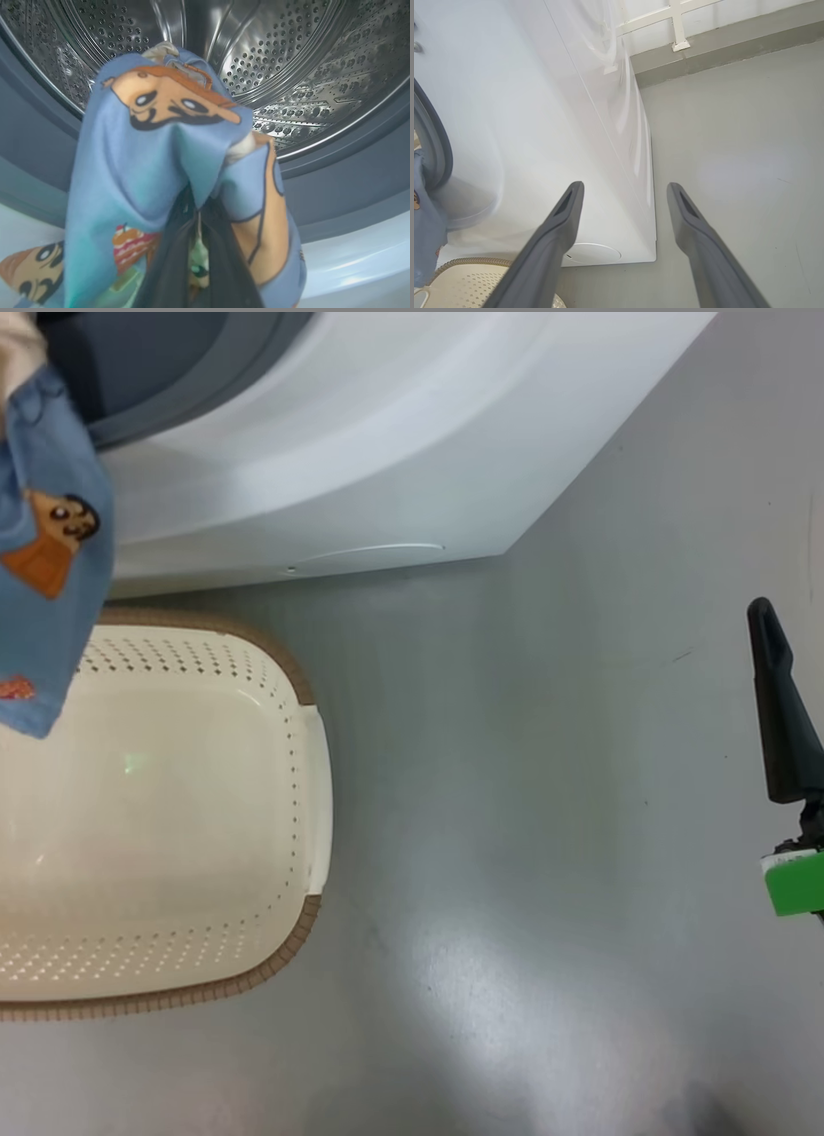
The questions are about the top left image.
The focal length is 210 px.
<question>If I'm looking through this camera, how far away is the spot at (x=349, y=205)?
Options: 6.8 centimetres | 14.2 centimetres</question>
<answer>14.2 centimetres</answer>
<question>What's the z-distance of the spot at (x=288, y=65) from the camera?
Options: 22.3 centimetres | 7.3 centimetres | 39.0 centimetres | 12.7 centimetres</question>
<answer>39.0 centimetres</answer>
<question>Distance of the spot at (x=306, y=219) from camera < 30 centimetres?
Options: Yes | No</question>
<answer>Yes</answer>
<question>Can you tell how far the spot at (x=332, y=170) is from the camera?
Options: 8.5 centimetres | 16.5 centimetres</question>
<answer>16.5 centimetres</answer>
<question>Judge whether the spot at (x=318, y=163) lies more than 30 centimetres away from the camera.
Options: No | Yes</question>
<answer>No</answer>
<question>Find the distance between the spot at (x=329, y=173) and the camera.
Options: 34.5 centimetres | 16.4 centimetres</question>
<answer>16.4 centimetres</answer>
